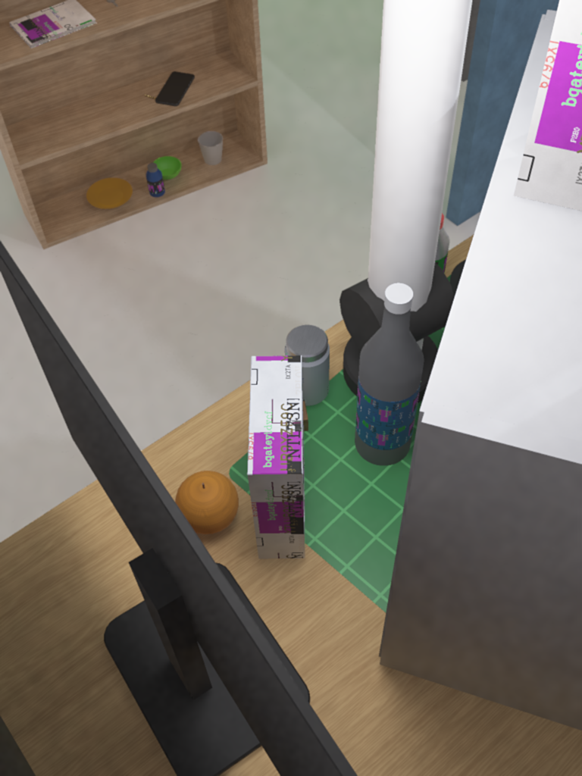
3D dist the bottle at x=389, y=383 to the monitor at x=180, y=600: 0.373m
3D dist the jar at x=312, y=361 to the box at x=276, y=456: 0.239m
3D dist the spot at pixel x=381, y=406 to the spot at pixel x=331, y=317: 1.399m
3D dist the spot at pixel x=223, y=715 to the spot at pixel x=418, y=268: 0.559m
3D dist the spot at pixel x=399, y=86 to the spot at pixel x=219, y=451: 0.550m
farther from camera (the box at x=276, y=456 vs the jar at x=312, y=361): The jar
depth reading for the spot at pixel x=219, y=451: 1.182m
